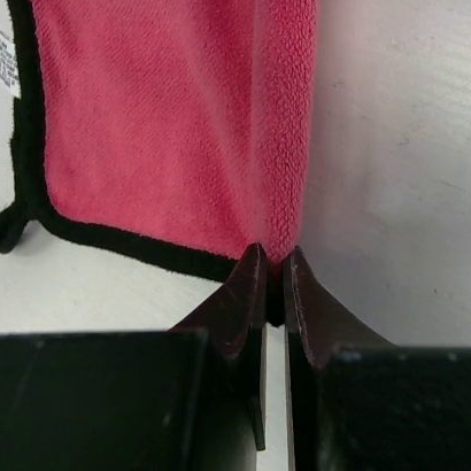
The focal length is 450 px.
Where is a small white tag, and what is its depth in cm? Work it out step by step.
Position in the image: (7, 48)
Opposite edges: (3, 32), (10, 93)
Size in the image = sqrt((10 - 3)**2 + (93 - 32)**2) = 61 px
True size ~ 2.9 cm
Distance = focal length * true size / size in the image = 450 * 2.9 / 61 = 21.4 cm
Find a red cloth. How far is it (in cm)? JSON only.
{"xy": [175, 23], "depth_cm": 16.1}
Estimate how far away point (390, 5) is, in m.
0.143
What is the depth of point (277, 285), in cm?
14.1
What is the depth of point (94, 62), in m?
0.178
